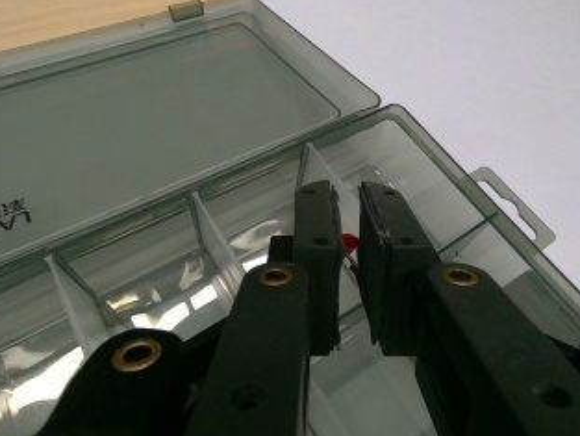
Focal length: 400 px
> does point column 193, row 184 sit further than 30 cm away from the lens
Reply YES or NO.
NO.
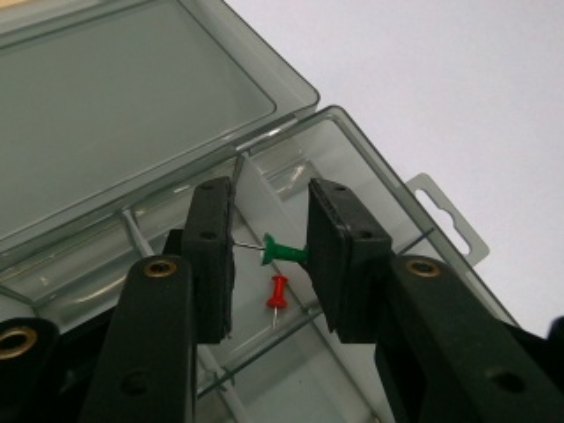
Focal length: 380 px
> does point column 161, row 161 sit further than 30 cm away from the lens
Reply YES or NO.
NO.
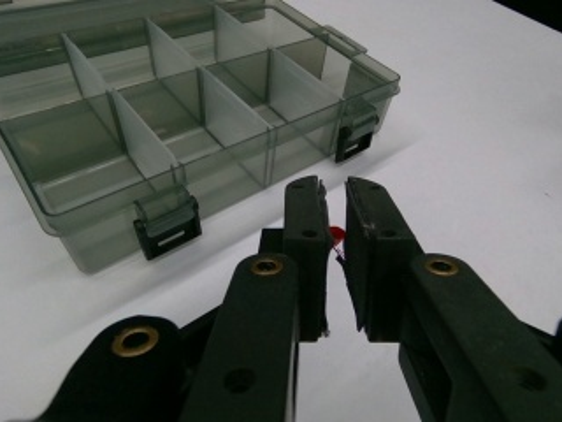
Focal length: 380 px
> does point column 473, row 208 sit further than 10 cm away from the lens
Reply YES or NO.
YES.
